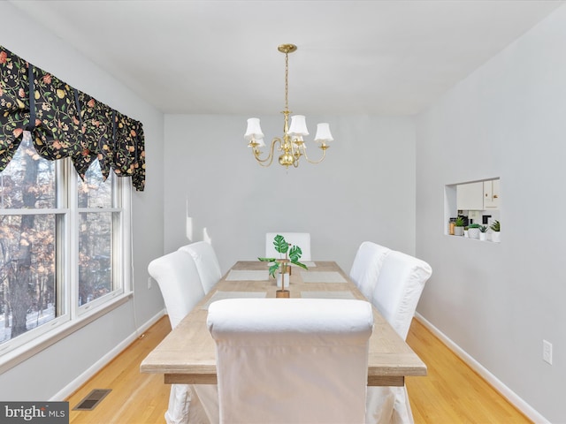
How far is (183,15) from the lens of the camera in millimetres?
2203

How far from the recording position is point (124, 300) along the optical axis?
3.42 metres

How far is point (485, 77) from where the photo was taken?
2.93 metres

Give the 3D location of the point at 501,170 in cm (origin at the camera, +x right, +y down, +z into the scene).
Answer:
(159, -30, 271)

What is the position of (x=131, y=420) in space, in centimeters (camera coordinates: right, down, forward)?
(-91, 125, 223)

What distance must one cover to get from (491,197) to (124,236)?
11.6ft

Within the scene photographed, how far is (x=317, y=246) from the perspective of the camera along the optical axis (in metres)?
4.60

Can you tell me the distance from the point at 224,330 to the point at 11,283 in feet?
5.92

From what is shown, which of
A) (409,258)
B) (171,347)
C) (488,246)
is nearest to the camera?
(171,347)

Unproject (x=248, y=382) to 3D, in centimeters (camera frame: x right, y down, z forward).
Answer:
(-10, 51, 110)

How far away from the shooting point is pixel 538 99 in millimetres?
2311

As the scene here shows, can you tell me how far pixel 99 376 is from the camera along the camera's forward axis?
2.85 metres

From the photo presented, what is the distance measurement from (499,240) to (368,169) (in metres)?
2.07

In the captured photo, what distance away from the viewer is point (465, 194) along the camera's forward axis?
12.3 feet

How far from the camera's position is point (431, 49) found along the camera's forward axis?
268 cm

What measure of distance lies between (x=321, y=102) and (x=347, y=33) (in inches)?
64.1

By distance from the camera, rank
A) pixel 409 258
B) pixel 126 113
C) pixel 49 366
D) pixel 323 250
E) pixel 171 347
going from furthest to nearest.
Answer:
pixel 323 250 → pixel 126 113 → pixel 49 366 → pixel 409 258 → pixel 171 347

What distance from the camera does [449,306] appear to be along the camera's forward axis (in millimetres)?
3557

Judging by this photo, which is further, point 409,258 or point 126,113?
point 126,113

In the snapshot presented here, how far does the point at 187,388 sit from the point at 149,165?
9.36ft

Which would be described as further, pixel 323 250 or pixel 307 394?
pixel 323 250

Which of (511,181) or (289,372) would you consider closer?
(289,372)

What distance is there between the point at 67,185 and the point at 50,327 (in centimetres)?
96
